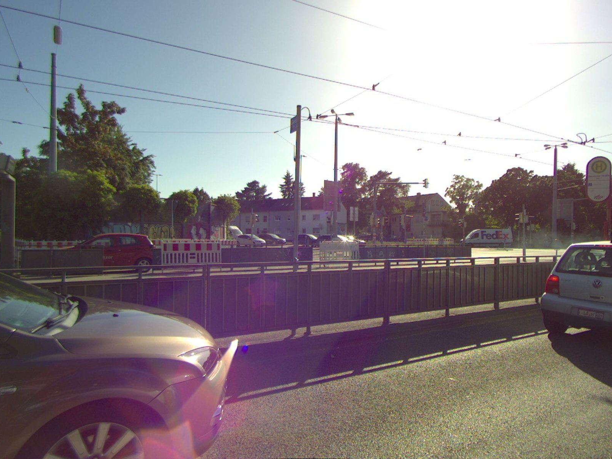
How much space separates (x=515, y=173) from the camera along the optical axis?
67.2 metres

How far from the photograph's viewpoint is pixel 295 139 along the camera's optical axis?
16.8ft

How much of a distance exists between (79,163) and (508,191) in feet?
227

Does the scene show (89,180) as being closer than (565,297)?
No

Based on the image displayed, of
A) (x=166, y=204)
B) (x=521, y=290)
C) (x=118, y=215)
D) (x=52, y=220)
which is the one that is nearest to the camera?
(x=521, y=290)

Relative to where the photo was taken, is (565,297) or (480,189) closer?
(565,297)

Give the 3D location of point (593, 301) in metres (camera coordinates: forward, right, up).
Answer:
(5.09, 3.93, -0.94)

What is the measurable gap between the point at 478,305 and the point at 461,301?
1.93 feet

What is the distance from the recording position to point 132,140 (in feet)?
157

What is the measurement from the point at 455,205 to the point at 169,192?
6464 cm

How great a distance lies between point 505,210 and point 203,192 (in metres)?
63.5

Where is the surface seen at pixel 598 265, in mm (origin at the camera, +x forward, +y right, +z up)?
(5860, 4599, -542)

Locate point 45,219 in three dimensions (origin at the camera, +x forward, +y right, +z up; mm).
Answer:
(19689, -13478, 478)

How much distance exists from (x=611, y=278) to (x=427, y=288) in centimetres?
250

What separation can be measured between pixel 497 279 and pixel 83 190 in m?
20.1

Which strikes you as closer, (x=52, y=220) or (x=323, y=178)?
(x=52, y=220)

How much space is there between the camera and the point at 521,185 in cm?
6518

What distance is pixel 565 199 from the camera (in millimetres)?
48143

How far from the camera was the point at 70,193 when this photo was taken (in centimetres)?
1943

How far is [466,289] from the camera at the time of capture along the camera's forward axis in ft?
22.7

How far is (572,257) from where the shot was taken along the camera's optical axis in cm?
564

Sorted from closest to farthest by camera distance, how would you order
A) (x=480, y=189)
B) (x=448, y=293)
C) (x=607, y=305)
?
1. (x=607, y=305)
2. (x=448, y=293)
3. (x=480, y=189)

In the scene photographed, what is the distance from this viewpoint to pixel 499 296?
736 centimetres
